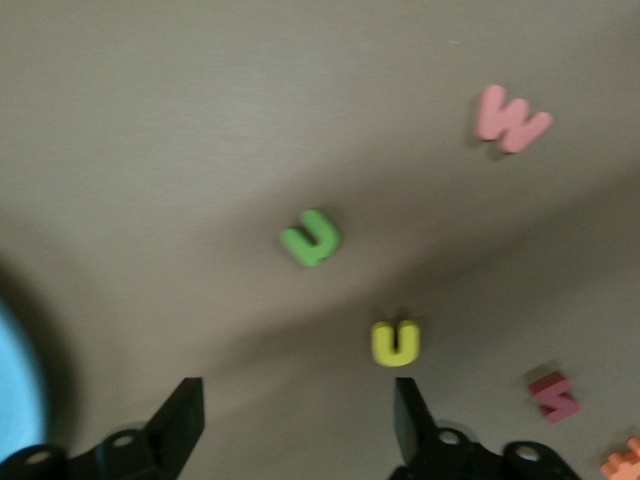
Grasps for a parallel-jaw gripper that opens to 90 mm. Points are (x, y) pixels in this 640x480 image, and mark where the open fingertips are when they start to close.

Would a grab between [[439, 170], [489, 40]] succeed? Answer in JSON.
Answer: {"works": false, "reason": "slips"}

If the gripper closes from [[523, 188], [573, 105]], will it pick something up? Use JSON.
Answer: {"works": false, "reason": "misses"}

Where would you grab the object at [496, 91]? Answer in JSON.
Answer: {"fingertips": [[481, 166], [528, 80]]}

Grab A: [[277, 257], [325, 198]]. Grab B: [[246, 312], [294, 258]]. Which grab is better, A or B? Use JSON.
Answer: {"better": "A", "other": "misses"}

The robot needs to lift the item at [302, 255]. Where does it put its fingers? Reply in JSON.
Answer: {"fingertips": [[280, 265], [343, 205]]}

